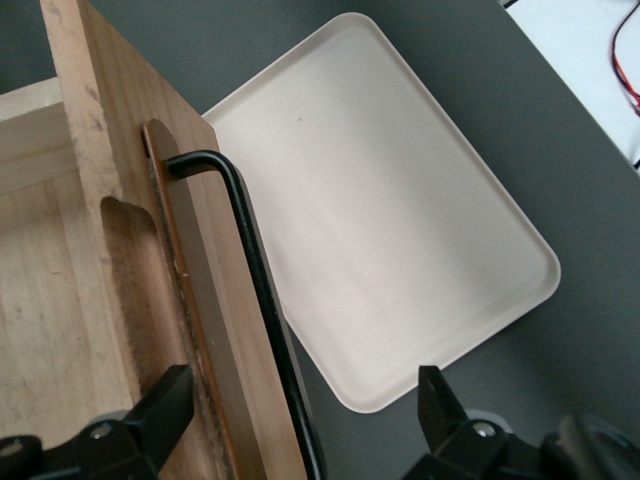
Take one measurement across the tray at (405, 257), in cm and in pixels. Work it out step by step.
Real span ≈ 38.6 cm
Edges: (262, 71), (465, 352)
Span in the image = √((465 - 262)² + (352 - 71)²) = 347 px
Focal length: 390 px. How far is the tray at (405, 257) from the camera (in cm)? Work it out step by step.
Distance from the camera = focal length × real span / span in the image = 390 × 38.6 / 347 = 43.4 cm
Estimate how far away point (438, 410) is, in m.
0.110
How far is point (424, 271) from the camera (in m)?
0.415
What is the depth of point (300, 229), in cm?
43.5
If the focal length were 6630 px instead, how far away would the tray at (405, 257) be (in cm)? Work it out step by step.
Distance from the camera = focal length × real span / span in the image = 6630 × 38.6 / 347 = 737.5 cm
